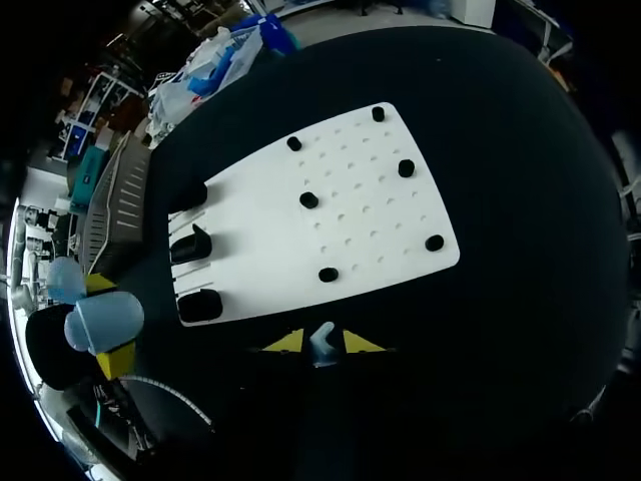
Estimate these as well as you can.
> At what distance from the camera does the spot at pixel column 394, row 124 appear?
Around 154 millimeters.
> At what distance from the camera does the spot at pixel column 402, row 110 appear?
Around 161 millimeters.
> At what distance from the camera does the spot at pixel column 406, row 153 appear?
Around 150 millimeters.
